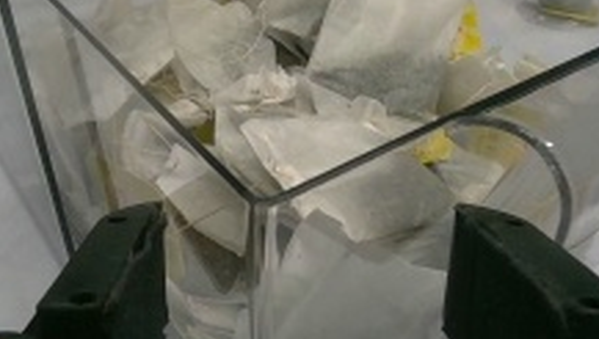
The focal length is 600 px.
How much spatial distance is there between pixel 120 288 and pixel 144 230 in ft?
0.058

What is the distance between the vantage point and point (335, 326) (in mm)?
95

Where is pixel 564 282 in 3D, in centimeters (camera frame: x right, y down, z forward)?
(3.2, 1.4, 7.5)

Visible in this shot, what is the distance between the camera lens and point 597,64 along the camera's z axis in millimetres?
110

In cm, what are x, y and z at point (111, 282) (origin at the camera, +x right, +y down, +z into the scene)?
(-2.3, 1.4, 7.2)

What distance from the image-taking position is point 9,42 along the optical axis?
11.3cm

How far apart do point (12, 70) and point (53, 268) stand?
92 millimetres

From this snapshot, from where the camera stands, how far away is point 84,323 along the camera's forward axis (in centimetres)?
6.6

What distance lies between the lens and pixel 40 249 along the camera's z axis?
200 mm

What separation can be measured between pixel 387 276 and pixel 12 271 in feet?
0.481

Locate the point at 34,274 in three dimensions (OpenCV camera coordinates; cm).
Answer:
(-8.8, 3.5, 19.1)

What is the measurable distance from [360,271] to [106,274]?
0.124 ft

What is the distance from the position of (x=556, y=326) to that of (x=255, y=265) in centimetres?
3.6

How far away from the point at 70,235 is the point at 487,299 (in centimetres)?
12.0

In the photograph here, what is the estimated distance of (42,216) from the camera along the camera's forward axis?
189 millimetres

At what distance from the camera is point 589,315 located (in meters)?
0.068

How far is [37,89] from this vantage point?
123mm

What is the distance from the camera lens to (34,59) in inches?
4.63
